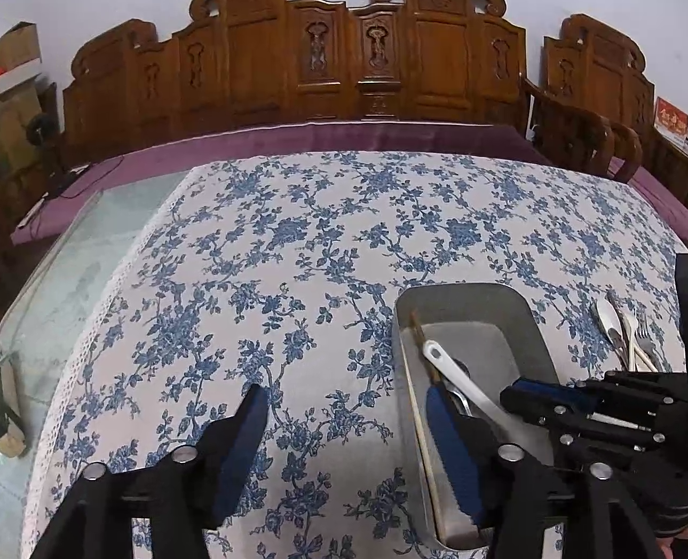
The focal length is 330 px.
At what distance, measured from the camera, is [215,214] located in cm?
47.5

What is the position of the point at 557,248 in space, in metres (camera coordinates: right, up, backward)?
(0.303, 0.050, -0.396)

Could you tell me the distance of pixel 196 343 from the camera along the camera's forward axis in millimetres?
305

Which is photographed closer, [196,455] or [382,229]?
[196,455]

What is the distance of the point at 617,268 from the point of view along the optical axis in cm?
36.7

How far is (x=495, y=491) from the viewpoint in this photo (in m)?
0.06

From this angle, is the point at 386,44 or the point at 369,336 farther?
the point at 386,44

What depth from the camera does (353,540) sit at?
6.94 inches

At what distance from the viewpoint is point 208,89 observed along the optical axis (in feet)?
3.53

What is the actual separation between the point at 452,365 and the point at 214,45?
1.38 meters

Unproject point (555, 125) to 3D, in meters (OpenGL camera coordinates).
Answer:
(0.688, 0.525, -0.829)

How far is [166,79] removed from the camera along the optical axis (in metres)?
1.04

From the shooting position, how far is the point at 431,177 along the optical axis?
0.53 m

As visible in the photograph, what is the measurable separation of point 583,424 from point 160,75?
157.8 cm

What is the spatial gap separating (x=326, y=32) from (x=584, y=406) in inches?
51.68

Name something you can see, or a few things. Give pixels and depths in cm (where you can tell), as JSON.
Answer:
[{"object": "glass tabletop", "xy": [28, 349]}, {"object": "tray", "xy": [519, 306], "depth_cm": 26.6}]

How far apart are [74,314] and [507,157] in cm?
112.5

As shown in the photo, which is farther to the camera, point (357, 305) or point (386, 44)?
point (386, 44)
